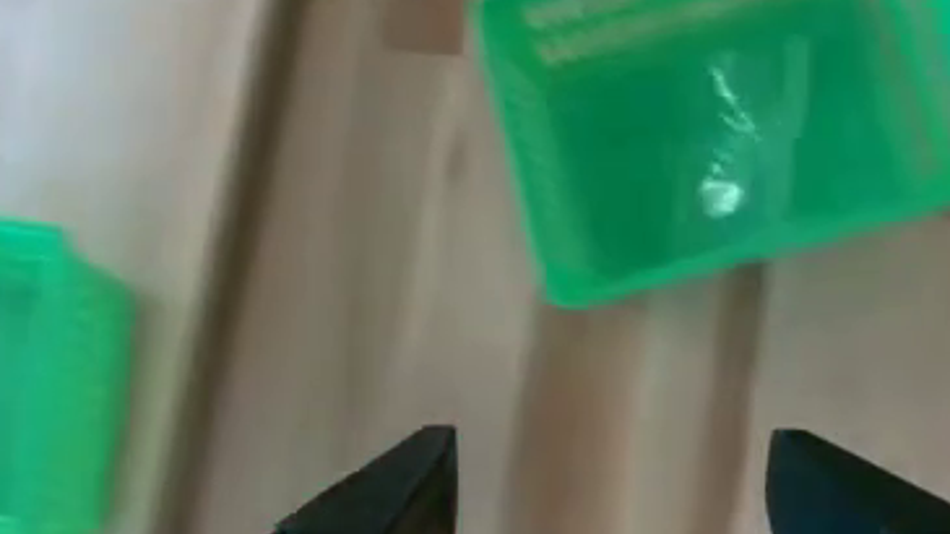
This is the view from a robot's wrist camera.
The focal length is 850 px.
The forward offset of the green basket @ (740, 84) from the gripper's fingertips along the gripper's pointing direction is 0.240 m.
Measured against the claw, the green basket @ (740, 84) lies right.
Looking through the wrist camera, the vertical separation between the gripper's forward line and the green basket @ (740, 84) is 0.031 m up.
